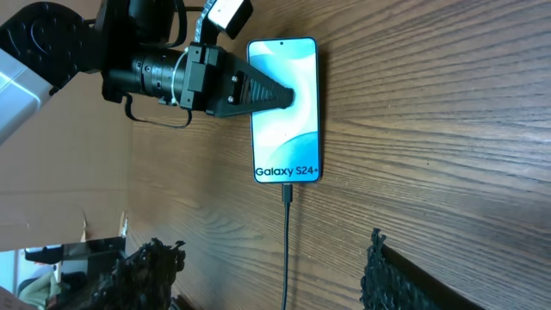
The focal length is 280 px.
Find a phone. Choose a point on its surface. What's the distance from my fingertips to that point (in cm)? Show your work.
Where the fingertips would meet: at (272, 256), depth ≈ 9.5 cm
Phone: at (284, 57), depth ≈ 29.6 cm
Ahead = object depth - fingertip depth = 29.6 - 9.5 = 20.1 cm
Right of the fingertips ≈ 1.2 cm
Down from the fingertips ≈ -13.7 cm
Straight-line distance = √(ahead² + right² + down²) = √(20.1² + 1.2² + (-13.7)²) = 24.4 cm
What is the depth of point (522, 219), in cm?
19.1
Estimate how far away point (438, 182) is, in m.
0.230
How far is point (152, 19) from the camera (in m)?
0.291
